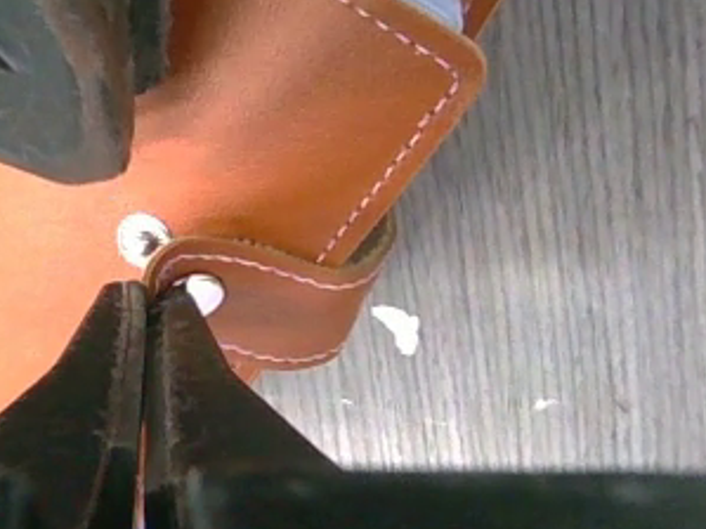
farther item, the spot at pixel (459, 81) vs the spot at pixel (473, 405) - the spot at pixel (473, 405)
the spot at pixel (600, 414) camera distance - 0.19 m
the spot at pixel (36, 338) z distance from camera - 0.17 m
Distance (the spot at pixel (459, 81), the spot at pixel (638, 319)) - 0.06 m
the spot at pixel (324, 286) camera depth - 0.15 m
real distance the spot at pixel (473, 405) to the spot at pixel (36, 338) - 0.08 m
